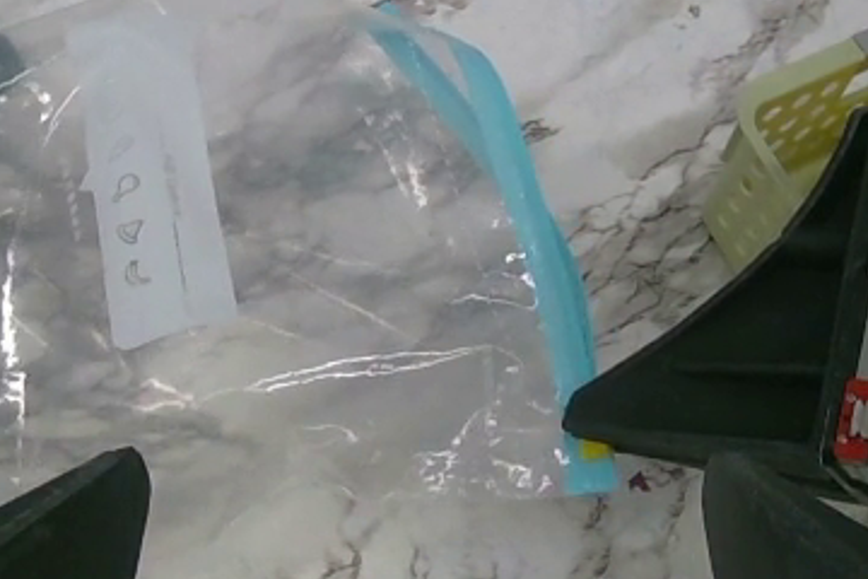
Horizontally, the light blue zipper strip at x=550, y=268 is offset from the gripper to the right.
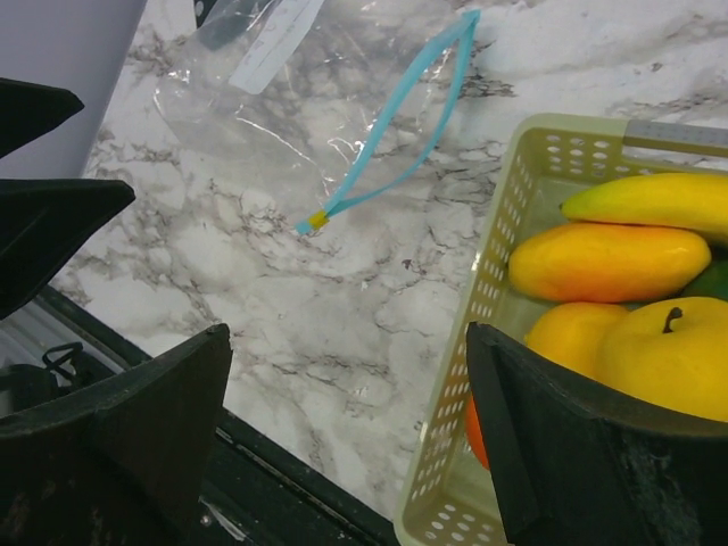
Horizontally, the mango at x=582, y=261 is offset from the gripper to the right.
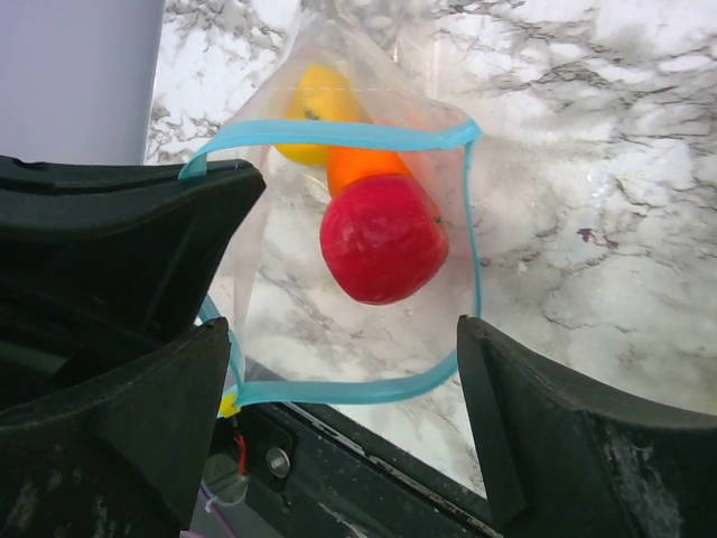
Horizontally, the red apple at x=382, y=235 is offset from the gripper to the right.
